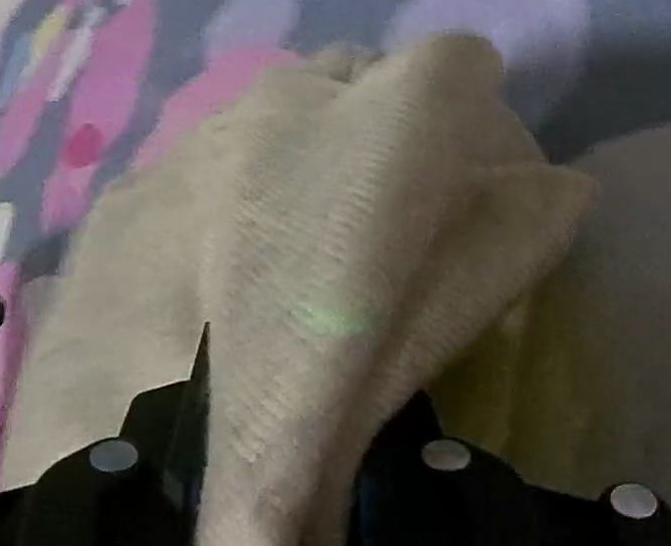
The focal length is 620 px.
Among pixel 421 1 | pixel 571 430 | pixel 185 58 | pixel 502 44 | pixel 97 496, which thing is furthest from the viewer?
pixel 185 58

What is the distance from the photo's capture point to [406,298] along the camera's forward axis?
0.10 metres

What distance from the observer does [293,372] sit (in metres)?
0.09

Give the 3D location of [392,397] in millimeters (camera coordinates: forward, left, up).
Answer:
(94, -9, -19)

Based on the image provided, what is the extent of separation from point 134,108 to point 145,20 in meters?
0.07

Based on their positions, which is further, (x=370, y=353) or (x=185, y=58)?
(x=185, y=58)

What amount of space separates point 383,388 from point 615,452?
0.05 meters

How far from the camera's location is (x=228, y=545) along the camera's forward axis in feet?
0.25

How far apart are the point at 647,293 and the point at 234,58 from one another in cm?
20.4

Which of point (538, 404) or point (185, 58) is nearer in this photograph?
point (538, 404)

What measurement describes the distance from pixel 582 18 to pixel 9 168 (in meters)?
0.49

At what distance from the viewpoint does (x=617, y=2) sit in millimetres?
129

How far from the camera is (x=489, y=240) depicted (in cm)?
10.8

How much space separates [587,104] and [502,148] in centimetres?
3.1

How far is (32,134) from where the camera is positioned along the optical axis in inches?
18.17

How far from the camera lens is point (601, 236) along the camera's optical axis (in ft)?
0.39

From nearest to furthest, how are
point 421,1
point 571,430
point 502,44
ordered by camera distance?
point 571,430 → point 502,44 → point 421,1

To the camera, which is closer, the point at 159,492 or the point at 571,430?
the point at 159,492

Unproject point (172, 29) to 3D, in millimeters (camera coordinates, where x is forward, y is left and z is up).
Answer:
(310, 88, 132)

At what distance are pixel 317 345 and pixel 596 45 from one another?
100 mm

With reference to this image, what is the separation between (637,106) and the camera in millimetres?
120

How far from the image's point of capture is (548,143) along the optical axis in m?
0.14

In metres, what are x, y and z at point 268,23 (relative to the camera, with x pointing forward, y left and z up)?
(0.242, 0.027, 0.104)
